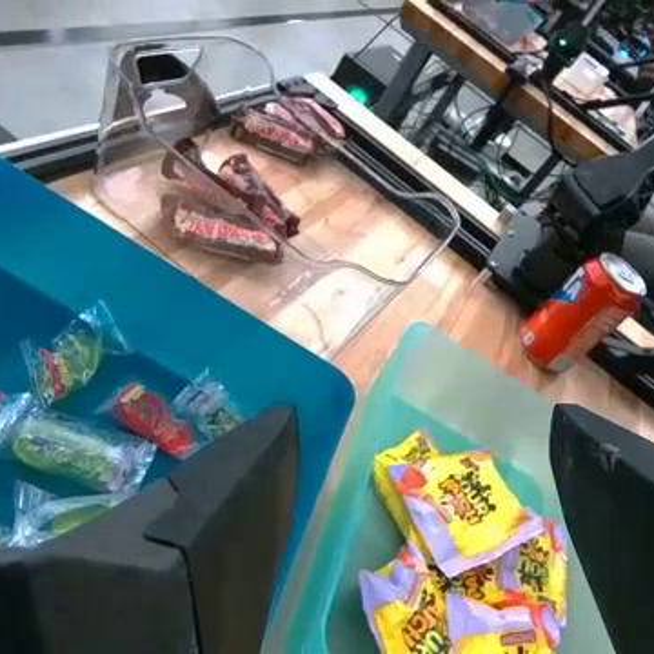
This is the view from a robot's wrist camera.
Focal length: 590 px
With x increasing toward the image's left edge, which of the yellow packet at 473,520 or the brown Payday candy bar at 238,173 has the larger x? the brown Payday candy bar
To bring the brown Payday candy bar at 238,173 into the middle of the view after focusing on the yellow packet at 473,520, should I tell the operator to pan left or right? left
